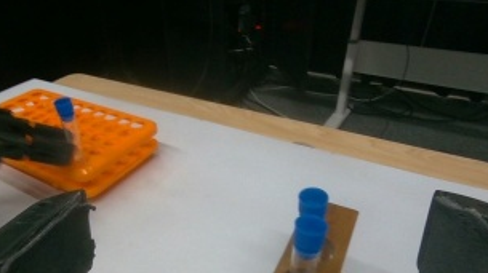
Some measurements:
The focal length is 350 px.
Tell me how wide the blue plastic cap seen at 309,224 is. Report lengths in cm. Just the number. 1.4
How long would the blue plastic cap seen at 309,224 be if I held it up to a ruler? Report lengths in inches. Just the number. 0.8
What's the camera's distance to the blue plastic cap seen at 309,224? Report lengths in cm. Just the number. 17.6
